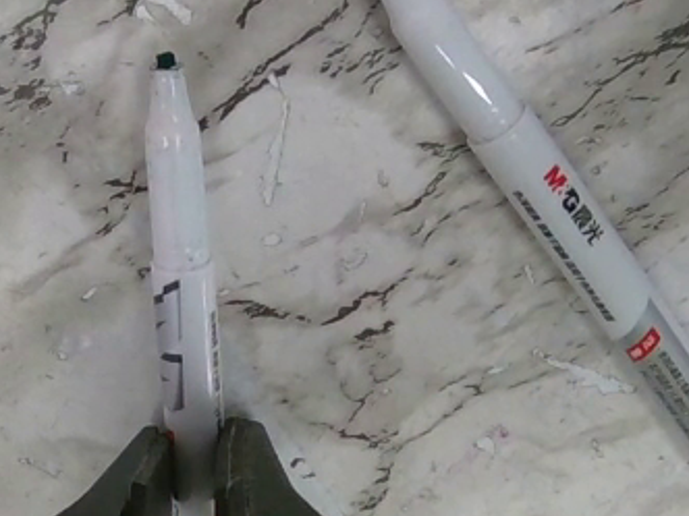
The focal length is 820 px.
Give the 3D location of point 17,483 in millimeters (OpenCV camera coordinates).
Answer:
(-61, 42, 144)

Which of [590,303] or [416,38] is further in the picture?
[590,303]

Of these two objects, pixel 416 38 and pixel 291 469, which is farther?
pixel 291 469

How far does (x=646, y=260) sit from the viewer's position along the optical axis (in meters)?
0.15

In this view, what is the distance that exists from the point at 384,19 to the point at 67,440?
0.293 ft

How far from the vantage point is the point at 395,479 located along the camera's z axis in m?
0.16

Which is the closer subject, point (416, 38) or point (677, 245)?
point (416, 38)

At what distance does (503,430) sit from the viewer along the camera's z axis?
0.519 feet

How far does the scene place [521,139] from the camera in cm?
12.2

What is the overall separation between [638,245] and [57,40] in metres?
0.10

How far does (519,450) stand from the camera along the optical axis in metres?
0.16

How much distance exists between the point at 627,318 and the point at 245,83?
0.07 m

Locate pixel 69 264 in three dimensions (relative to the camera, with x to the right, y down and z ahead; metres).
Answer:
(-0.044, 0.001, 0.127)

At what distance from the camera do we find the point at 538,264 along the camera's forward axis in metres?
0.14

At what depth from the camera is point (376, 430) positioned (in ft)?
0.50

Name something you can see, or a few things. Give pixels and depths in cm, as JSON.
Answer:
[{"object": "grey-white pen", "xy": [181, 276], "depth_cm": 12.7}, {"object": "blue-tipped pen", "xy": [559, 224], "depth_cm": 12.9}]

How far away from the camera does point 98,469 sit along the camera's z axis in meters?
0.15
